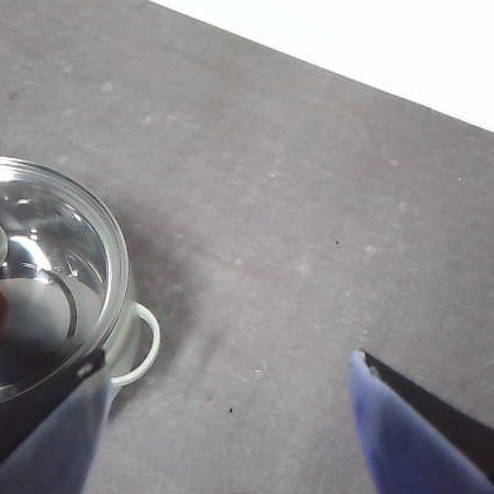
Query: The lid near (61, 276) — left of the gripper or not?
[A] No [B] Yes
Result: B
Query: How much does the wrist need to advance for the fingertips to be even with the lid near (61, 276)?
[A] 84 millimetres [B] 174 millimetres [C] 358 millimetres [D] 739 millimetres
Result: C
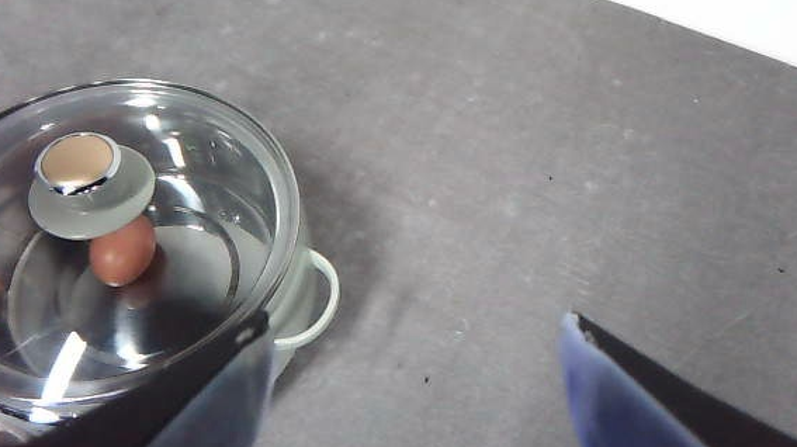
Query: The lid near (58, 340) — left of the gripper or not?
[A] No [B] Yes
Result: B
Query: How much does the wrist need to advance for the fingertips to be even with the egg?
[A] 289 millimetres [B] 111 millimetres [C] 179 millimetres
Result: A
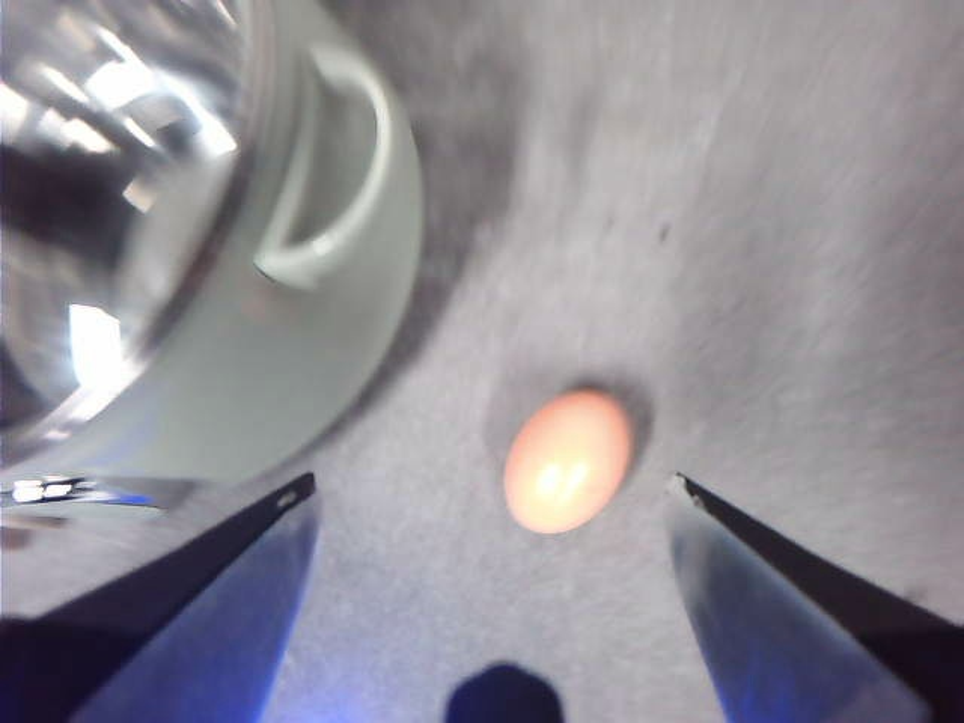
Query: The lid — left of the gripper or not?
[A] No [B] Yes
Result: B
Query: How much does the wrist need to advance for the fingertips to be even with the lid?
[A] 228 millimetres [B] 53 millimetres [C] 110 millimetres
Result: A
